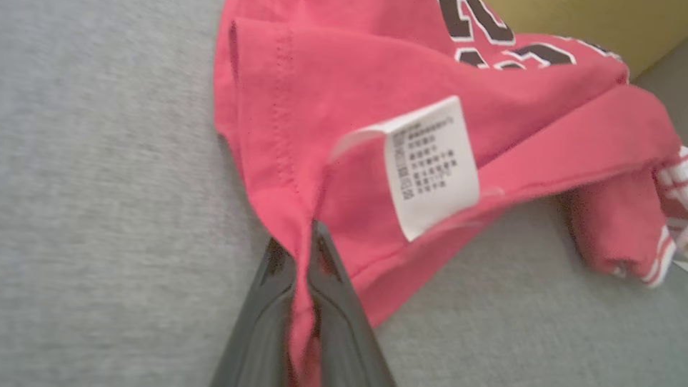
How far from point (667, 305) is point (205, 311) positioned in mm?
246

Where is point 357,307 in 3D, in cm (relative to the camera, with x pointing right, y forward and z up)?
(0.3, 7.3, -2.4)

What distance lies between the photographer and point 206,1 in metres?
0.157

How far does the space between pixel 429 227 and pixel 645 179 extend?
155 mm

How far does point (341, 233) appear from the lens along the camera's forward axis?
107 mm

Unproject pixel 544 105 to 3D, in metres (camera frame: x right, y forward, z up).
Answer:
(0.085, 0.160, 0.038)

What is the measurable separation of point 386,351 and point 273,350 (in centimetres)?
5.0

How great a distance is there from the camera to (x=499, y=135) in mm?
150

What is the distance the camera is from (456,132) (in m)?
0.102

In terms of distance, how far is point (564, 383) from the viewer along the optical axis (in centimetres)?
13.3

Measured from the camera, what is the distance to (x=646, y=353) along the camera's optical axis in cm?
17.0

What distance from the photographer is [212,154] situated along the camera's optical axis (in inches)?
4.28

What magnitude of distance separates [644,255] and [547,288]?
2.38 inches

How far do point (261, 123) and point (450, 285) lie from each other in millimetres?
86

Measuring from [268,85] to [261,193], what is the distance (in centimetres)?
3.6

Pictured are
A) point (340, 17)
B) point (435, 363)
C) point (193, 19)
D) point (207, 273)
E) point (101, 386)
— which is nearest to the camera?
point (101, 386)

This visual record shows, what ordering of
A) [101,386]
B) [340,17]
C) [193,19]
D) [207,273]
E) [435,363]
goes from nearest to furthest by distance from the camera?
[101,386] → [207,273] → [435,363] → [193,19] → [340,17]

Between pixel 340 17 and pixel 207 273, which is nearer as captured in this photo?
pixel 207 273

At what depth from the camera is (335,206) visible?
0.351 feet

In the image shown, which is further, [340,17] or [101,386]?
[340,17]

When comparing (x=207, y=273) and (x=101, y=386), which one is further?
(x=207, y=273)

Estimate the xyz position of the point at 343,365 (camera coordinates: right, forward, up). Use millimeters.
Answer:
(0, 62, -31)

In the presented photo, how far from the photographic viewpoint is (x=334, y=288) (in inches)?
3.04
